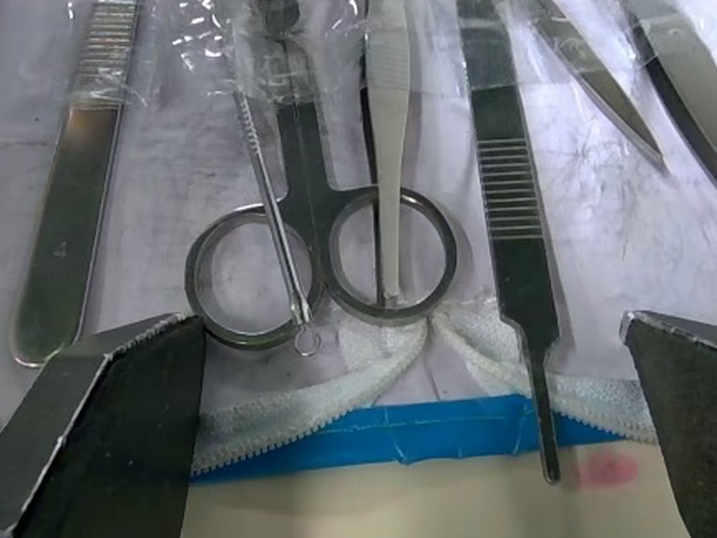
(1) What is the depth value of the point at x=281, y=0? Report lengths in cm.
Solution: 14.5 centimetres
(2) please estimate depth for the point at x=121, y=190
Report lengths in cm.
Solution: 11.9 centimetres
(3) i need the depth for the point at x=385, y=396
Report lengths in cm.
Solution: 10.2 centimetres
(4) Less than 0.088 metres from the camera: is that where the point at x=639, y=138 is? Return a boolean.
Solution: false
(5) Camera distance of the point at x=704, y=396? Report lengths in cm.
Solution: 8.0 centimetres
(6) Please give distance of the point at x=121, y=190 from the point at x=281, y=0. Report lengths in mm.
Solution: 58 millimetres
